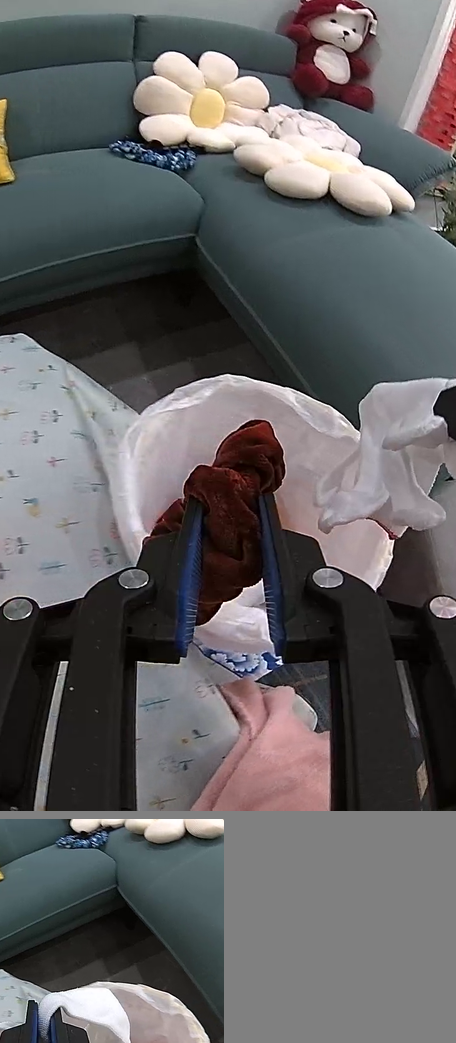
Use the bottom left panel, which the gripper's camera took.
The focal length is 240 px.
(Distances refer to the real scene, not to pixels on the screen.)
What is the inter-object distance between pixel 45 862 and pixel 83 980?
1.735 feet

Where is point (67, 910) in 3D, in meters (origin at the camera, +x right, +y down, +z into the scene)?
(-0.165, -0.077, 0.900)

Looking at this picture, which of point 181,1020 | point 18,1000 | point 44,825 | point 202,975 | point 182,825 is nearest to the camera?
point 181,1020

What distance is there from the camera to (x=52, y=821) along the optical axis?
1.235m

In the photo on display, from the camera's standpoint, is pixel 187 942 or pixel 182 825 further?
pixel 182 825

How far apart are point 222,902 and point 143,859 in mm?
347

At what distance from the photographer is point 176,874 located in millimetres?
701

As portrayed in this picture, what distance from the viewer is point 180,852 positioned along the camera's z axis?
0.769 m

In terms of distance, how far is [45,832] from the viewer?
1.226 meters

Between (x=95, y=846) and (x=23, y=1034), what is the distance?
1.035 meters

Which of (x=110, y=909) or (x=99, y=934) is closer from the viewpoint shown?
(x=110, y=909)

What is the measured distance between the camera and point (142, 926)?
119.5 cm

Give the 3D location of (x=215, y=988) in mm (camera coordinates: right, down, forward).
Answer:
(232, 116, 494)

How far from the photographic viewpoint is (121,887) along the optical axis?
2.945ft

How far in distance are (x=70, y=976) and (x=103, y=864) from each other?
49.5 cm

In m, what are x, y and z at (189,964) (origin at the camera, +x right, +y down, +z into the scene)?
(0.192, 0.078, 0.579)

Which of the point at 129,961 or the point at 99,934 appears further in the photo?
the point at 99,934

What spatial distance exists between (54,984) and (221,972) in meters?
0.751

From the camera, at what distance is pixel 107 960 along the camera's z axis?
1.085 meters

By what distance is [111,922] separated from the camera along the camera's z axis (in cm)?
125.7

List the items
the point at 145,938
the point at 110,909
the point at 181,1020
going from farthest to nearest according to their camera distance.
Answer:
the point at 145,938
the point at 110,909
the point at 181,1020

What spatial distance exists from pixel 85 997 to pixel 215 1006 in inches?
17.65

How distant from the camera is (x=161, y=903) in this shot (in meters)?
0.679
